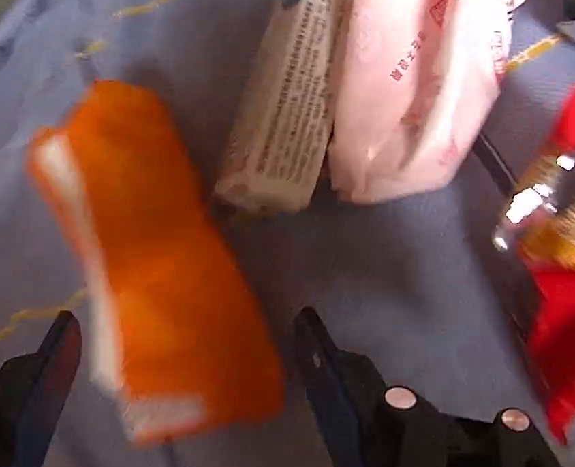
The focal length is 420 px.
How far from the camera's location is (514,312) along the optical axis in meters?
0.126

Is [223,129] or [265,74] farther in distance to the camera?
[223,129]

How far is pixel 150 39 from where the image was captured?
217 mm

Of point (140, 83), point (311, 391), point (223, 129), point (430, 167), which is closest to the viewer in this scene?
point (311, 391)

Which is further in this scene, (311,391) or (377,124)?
(377,124)

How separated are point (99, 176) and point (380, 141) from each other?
0.101 m

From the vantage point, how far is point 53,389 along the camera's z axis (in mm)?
83

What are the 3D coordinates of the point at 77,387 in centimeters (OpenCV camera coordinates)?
(-9.9, 7.8, 17.8)

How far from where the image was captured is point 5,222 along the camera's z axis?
23.0 cm

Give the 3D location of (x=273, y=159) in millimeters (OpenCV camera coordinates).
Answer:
(-4, -23, 133)

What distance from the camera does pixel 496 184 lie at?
0.138 meters

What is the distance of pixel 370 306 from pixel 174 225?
0.075 meters

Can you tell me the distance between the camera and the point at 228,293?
5.62 inches

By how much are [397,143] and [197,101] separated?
0.109 metres

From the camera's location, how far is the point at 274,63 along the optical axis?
0.144 m

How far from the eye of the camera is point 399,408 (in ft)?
0.258

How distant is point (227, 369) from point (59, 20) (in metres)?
0.310

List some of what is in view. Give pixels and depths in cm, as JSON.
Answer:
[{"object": "orange packet", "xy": [156, 260], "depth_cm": 14.3}]
